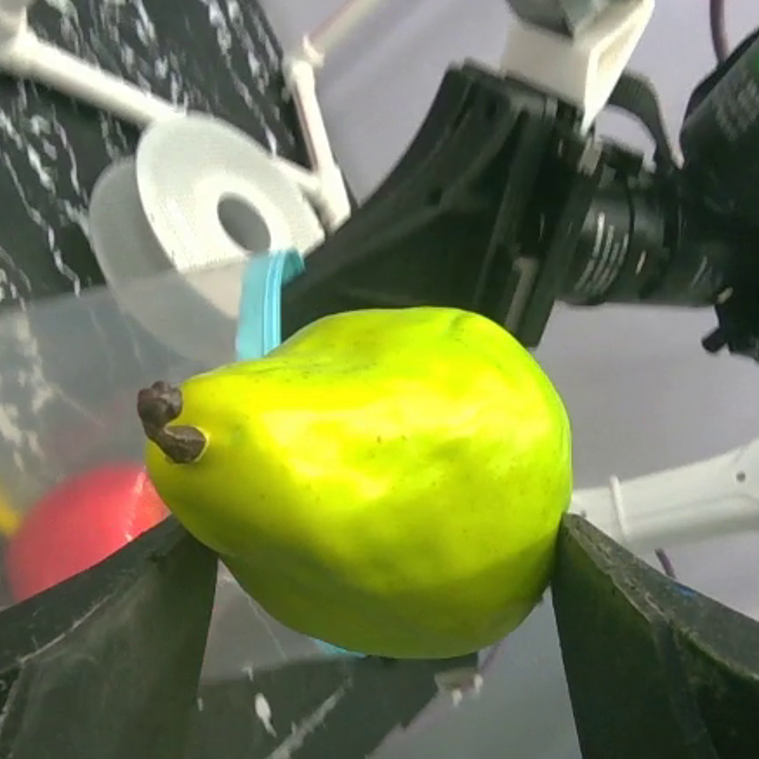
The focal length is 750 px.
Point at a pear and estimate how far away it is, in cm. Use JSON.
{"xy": [358, 455], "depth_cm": 10.5}
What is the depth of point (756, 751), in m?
0.062
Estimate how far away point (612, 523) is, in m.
0.584
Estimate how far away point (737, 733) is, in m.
0.065
